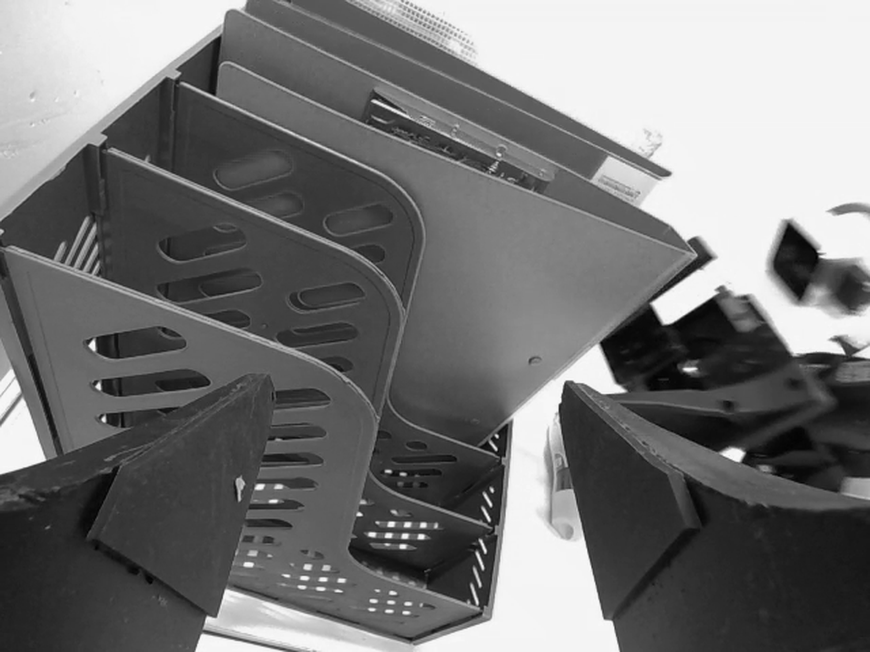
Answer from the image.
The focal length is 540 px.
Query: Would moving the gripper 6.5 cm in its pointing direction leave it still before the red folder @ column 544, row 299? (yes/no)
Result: yes
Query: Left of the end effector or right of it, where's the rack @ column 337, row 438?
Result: left
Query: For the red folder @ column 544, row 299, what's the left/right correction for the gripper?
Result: right 6.4 cm
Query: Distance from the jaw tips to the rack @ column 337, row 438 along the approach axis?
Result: approx. 0.9 cm
